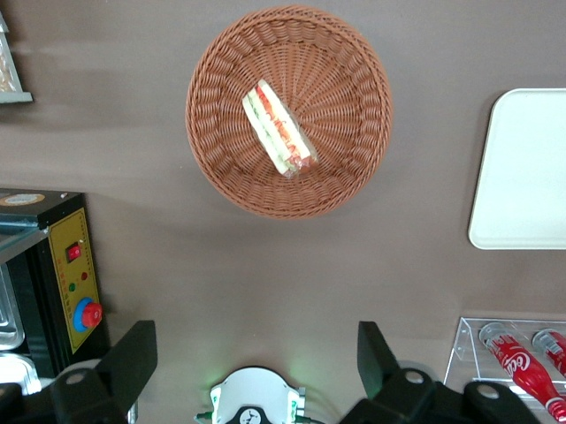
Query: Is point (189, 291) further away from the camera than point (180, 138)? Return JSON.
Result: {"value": true}
